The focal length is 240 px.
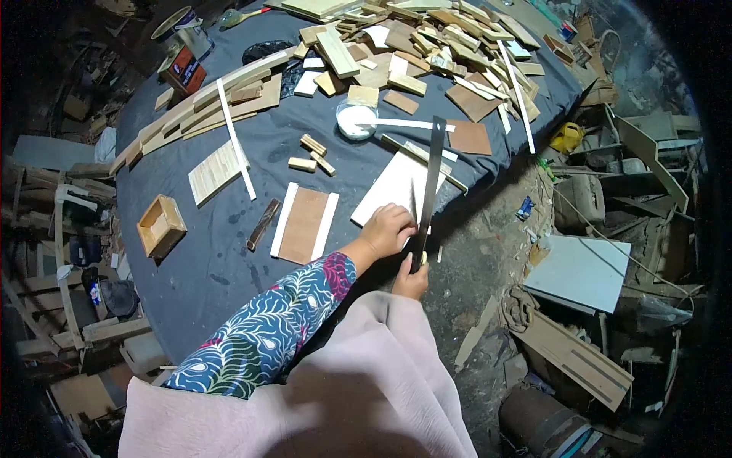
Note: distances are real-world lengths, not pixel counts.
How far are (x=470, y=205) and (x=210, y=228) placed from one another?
1.247 m

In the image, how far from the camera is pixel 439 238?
3.959ft

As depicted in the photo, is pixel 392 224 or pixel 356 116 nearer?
pixel 392 224

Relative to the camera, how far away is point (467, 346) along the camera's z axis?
1.129 metres

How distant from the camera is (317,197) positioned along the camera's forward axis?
18.34 inches

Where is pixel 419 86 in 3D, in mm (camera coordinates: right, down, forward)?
(156, -362, 489)

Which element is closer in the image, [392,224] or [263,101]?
[392,224]

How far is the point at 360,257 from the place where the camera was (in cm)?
39.1

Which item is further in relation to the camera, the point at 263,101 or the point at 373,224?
the point at 263,101

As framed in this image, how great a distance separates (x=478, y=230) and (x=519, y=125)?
2.690 ft

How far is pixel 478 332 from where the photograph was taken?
114.4 cm

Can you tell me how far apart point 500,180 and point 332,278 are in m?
1.324

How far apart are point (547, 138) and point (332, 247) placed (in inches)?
71.38

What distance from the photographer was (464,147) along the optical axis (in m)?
0.474

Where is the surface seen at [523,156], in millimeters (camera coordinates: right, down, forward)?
(1117, -503, 1223)

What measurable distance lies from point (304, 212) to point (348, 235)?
100 millimetres

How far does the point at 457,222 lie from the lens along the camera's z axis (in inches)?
48.15

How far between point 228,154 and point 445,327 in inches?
50.41

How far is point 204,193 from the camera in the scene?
1.547 feet

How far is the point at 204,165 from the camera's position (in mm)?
479

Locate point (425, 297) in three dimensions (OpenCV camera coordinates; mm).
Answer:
(368, 357, 1188)
